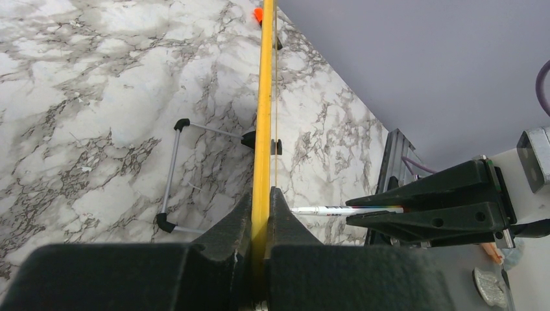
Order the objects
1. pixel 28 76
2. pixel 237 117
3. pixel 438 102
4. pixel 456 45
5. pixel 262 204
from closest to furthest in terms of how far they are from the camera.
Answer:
1. pixel 262 204
2. pixel 28 76
3. pixel 237 117
4. pixel 456 45
5. pixel 438 102

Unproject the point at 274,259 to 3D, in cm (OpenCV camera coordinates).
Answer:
(0.0, 1.2, 3.3)

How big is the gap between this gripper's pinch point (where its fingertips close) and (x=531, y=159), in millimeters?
207

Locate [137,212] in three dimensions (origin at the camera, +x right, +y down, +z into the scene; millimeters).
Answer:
(-152, 58, 304)

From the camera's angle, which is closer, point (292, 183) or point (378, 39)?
point (292, 183)

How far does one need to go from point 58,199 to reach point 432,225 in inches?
13.63

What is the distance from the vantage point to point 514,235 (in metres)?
0.226

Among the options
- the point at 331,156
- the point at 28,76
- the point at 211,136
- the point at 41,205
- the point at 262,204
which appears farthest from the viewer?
the point at 331,156

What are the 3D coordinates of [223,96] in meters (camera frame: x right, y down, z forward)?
(-0.090, -0.103, 0.464)

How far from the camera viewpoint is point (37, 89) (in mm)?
296

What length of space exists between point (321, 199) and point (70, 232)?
36.4 centimetres

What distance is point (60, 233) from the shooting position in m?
0.255

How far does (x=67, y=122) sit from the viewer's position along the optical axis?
0.981 ft

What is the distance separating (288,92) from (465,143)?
555mm

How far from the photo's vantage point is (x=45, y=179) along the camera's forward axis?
0.266 m

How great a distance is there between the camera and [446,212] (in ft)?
0.788

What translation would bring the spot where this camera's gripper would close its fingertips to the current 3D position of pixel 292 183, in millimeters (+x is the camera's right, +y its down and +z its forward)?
(31, 23, 326)

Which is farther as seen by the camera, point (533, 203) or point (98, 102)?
point (98, 102)

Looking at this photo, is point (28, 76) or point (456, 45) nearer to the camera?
point (28, 76)

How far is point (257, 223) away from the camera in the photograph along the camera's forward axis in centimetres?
9.8

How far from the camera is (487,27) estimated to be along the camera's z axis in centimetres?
61.8

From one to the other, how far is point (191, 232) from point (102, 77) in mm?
223

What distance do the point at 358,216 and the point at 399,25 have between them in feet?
1.973

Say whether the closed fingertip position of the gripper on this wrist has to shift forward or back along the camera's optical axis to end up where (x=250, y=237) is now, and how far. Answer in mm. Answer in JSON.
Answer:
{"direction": "back", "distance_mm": 67}

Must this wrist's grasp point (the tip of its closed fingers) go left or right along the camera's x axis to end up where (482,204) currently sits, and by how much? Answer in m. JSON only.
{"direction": "right", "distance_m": 0.171}

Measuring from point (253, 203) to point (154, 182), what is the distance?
26.0 centimetres

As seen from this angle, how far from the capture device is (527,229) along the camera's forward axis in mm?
247
